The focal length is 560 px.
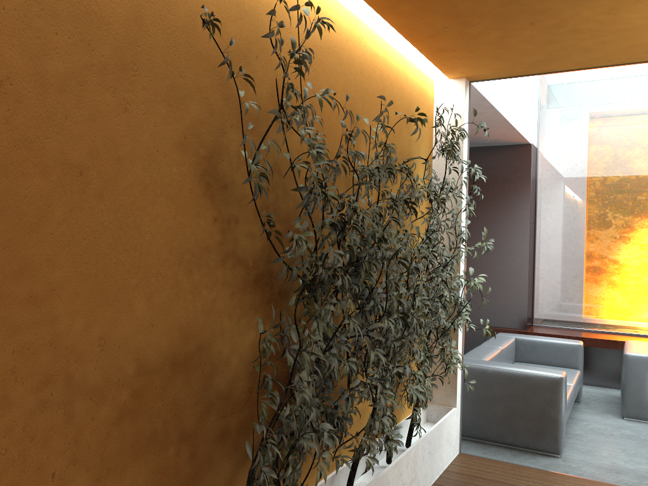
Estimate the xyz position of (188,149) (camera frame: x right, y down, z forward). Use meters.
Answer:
(-0.50, -0.34, 2.06)

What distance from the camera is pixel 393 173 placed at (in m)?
2.95

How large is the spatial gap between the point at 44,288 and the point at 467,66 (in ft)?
11.4

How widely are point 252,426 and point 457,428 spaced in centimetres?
253

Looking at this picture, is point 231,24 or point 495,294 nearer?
point 231,24

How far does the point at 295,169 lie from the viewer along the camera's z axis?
2711 mm

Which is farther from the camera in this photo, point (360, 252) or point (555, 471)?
point (555, 471)

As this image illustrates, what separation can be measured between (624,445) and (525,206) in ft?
10.7

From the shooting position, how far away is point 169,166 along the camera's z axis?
6.50 feet

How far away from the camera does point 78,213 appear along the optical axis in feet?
5.45

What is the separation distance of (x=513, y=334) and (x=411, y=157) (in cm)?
324

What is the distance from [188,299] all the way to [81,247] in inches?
19.8

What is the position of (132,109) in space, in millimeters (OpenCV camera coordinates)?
(-624, -434, 1829)

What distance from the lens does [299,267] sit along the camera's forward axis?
2.42m

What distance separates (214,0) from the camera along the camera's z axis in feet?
7.11

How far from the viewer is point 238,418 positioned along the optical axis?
2371 millimetres

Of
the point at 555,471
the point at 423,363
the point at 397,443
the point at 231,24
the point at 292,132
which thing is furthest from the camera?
the point at 555,471

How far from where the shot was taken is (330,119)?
300 cm

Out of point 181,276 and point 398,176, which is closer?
point 181,276

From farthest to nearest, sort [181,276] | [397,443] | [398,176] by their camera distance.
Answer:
1. [398,176]
2. [397,443]
3. [181,276]

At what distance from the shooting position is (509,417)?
4651 millimetres

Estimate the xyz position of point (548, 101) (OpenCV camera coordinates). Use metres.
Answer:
(3.03, -1.90, 7.55)

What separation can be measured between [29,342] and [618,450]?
15.6 feet
